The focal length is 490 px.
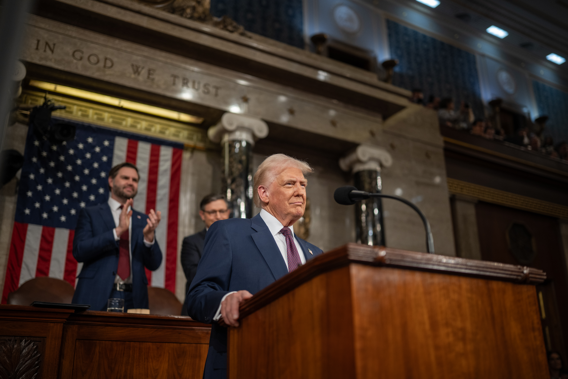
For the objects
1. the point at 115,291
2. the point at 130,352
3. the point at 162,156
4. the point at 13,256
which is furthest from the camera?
the point at 162,156

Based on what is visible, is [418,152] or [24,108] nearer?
[24,108]

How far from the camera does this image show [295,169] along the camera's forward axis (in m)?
2.21

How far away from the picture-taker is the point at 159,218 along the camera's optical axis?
353 cm

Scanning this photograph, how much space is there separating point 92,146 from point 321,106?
10.0ft

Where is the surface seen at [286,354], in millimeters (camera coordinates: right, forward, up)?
(7, 1351, -452)

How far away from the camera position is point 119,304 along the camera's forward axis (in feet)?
10.3

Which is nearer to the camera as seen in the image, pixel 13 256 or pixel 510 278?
pixel 510 278

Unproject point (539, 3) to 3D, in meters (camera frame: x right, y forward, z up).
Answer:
(5.39, 10.35, 3.91)

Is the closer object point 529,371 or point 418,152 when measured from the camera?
point 529,371

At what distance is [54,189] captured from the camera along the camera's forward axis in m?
5.24

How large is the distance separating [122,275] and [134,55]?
3.03 metres

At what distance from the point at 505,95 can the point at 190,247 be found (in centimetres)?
947

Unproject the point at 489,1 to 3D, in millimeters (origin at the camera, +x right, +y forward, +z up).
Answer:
(4250, 10164, 3878)

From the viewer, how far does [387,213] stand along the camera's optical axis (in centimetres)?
710

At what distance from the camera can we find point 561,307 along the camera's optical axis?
9039mm

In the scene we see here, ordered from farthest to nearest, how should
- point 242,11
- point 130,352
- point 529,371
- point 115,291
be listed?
point 242,11
point 115,291
point 130,352
point 529,371

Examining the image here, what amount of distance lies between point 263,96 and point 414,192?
2.79 m

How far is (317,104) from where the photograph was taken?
6.83 meters

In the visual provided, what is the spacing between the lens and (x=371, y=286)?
117cm

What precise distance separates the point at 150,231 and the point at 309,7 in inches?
241

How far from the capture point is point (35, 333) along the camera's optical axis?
2385 millimetres

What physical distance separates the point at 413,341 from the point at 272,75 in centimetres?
561
